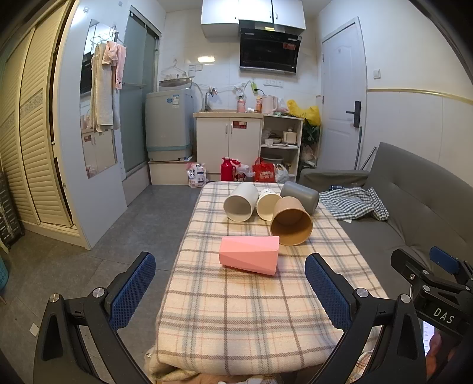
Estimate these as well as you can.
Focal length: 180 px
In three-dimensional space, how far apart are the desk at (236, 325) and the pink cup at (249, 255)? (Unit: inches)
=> 4.4 in
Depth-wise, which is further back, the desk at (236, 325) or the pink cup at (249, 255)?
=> The pink cup
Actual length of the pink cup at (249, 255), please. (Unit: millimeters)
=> 96 mm
